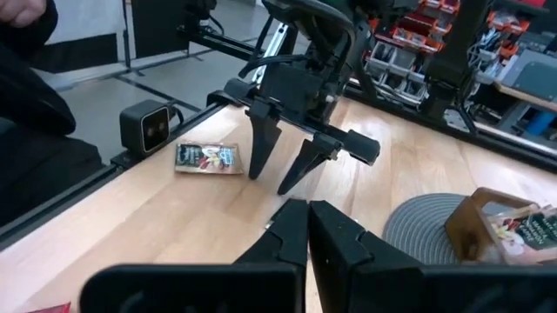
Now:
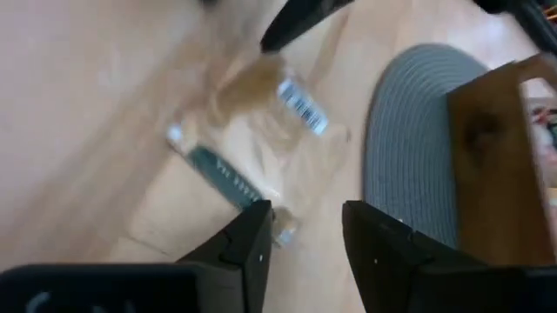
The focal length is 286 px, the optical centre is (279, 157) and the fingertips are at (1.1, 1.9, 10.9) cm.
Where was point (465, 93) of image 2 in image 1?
[452, 222]
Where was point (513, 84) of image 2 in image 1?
[473, 210]
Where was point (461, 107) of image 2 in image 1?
[453, 231]
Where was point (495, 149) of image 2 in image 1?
[480, 254]
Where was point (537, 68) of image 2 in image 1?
[483, 196]
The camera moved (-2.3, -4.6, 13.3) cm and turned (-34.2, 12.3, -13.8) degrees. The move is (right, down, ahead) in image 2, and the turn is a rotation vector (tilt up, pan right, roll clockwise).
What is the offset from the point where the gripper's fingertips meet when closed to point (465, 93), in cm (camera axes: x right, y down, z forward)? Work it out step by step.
In image 1: (452, 222)
Lens distortion: small
Corrected for the turn = (452, 222) rotated by (34.2, -12.3, 13.8) degrees = (379, 79)
Shift in x = 379 - 465 = -86 px
Pixels from centre = 379 - 279 = 100 px
Depth = (focal length × move right - pixels from centre × move ahead) / shift = (286 × (-2.3) - 100 × 13.3) / (-86) = (-657.8 - 1330) / (-86) = -1987.8 / (-86) = 23.1 cm
Right of the camera ≈ 15.2 cm
Down from the camera ≈ -5.3 cm
Offset = (right, down, depth) - fingertips = (15.2, -5.3, 23.1) - (1.1, 1.9, 10.9) = (14.1, -7.2, 12.2) cm
Between the fingers? no
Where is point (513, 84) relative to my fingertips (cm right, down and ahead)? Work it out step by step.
In image 1: (473, 210)
Lens distortion: small
Corrected for the turn = (473, 210) rotated by (34.2, -12.3, 13.8) degrees = (401, 73)
Shift in x = 401 - 513 = -112 px
Pixels from centre = 401 - 279 = 122 px
Depth = (focal length × move right - pixels from centre × move ahead) / shift = (286 × (-2.3) - 122 × 13.3) / (-112) = (-657.8 - 1622.6) / (-112) = -2280.4 / (-112) = 20.4 cm
Right of the camera ≈ 17.0 cm
Down from the camera ≈ -5.3 cm
Offset = (right, down, depth) - fingertips = (17.0, -5.3, 20.4) - (1.1, 1.9, 10.9) = (15.9, -7.2, 9.5) cm
Between the fingers? no
